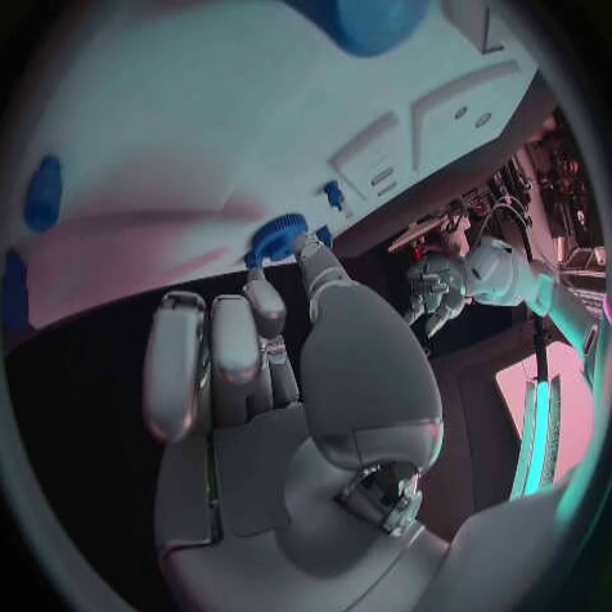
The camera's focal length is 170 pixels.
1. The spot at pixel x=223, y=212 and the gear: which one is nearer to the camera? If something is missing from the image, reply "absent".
spot at pixel x=223, y=212
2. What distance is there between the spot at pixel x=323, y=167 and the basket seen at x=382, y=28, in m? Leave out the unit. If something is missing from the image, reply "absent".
absent
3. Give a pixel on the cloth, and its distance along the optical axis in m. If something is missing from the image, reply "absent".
absent
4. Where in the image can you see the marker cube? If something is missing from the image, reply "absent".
absent
